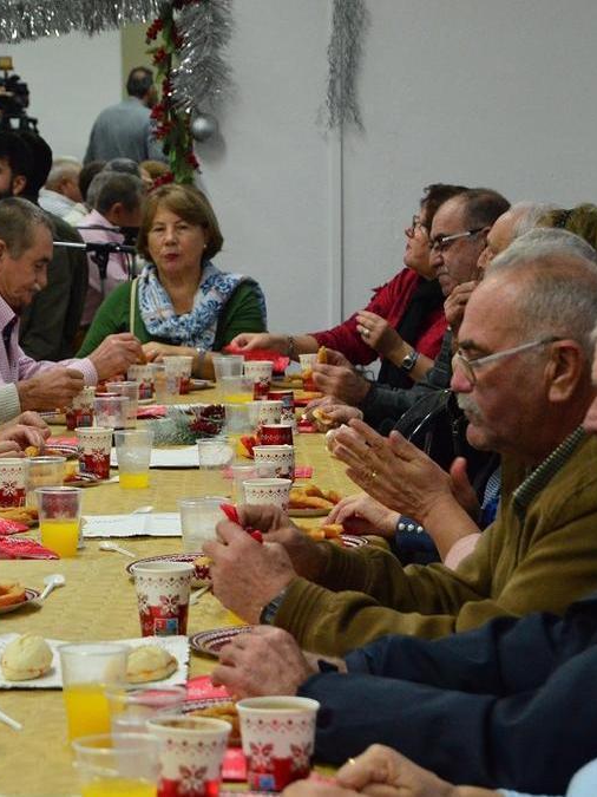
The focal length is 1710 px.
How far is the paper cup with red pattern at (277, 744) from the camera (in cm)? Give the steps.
Edges: (276, 695), (276, 792)
Physical size ≈ 10.2 cm
Size in the image = 792 - 695 = 97 px
Depth = focal length × physical size / size in the image = 1710 × 10.2 / 97 = 179.8 cm
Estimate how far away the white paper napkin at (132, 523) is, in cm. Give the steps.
Edges: (81, 525), (181, 524)
Physical size ≈ 20.1 cm
Size in the image = √((181 - 81)² + (525 - 524)²) = 100 px
Depth = focal length × physical size / size in the image = 1710 × 20.1 / 100 = 343.7 cm
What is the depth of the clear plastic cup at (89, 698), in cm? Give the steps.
Edges: (93, 642), (93, 735)
Physical size ≈ 10.6 cm
Size in the image = 735 - 642 = 93 px
Depth = focal length × physical size / size in the image = 1710 × 10.6 / 93 = 194.9 cm
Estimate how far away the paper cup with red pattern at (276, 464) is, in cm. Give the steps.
Edges: (253, 462), (295, 462)
Physical size ≈ 9.3 cm
Size in the image = 295 - 253 = 42 px
Depth = focal length × physical size / size in the image = 1710 × 9.3 / 42 = 378.6 cm
